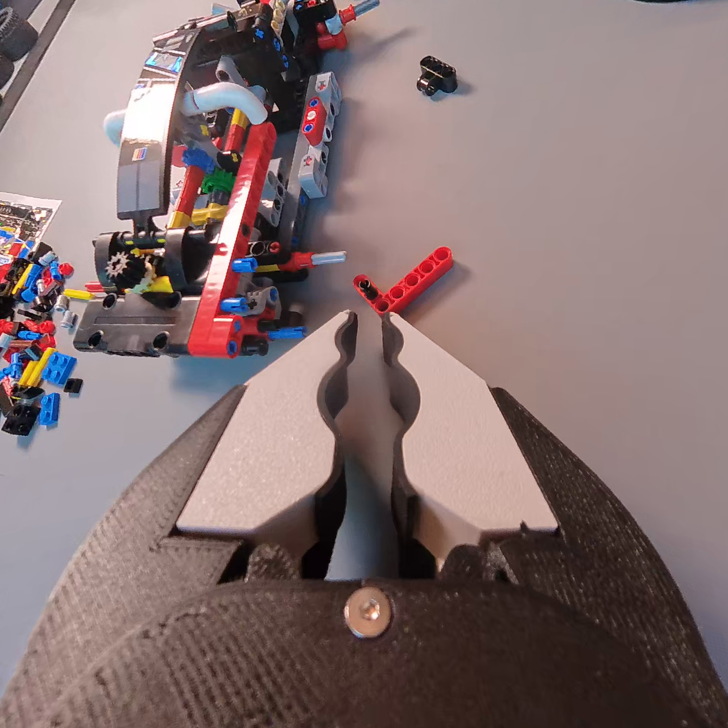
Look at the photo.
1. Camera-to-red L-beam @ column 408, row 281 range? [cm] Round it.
Looks like 16 cm.
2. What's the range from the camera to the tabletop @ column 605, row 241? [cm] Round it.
Roughly 14 cm from the viewpoint.
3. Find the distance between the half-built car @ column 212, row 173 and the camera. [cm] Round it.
Maybe 17 cm.
